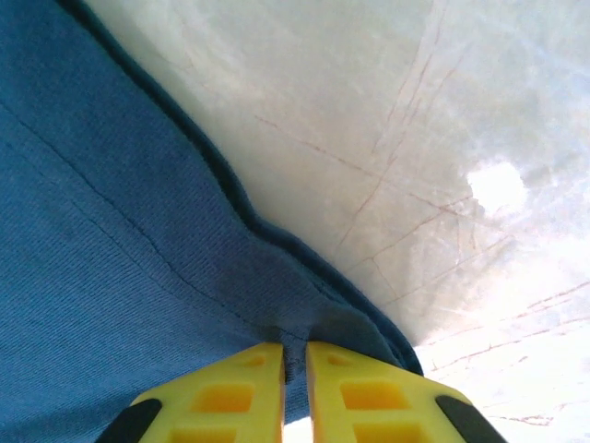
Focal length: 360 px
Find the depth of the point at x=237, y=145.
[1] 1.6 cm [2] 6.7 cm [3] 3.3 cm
2

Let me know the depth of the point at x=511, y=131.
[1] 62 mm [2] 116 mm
1

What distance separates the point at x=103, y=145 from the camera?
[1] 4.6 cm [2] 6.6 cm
2

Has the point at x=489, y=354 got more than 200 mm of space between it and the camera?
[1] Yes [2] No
2

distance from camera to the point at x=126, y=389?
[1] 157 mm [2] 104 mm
2

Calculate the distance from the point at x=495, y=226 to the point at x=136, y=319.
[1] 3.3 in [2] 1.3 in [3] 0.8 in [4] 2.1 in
1

